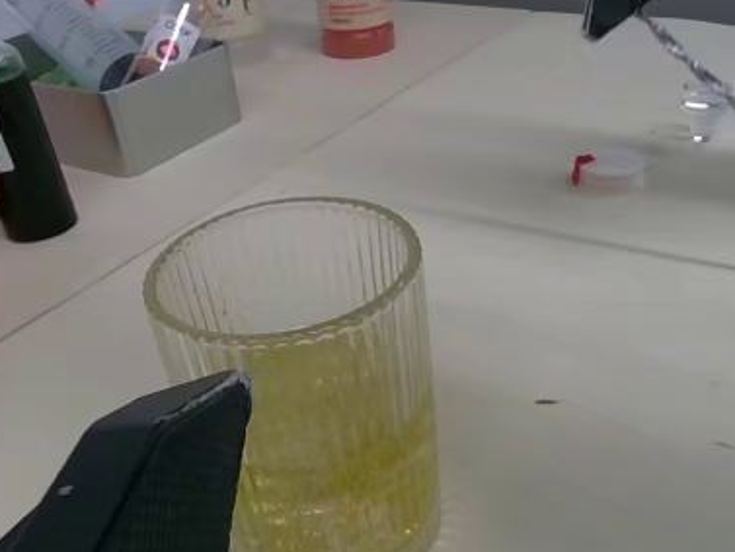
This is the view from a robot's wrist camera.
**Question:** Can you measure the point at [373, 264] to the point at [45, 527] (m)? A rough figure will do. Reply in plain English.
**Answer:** The Euclidean distance from the point at [373, 264] to the point at [45, 527] measures 0.15 meters.

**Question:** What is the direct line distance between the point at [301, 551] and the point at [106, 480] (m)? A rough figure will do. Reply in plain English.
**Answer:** The straight-line distance between the point at [301, 551] and the point at [106, 480] is 0.15 meters.

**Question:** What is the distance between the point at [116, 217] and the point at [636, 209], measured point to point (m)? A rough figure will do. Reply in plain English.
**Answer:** Measured point to point, the point at [116, 217] and the point at [636, 209] are 0.28 meters apart.

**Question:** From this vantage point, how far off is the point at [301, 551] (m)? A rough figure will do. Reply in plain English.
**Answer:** The camera sees the point at [301, 551] at a depth of 0.21 meters.

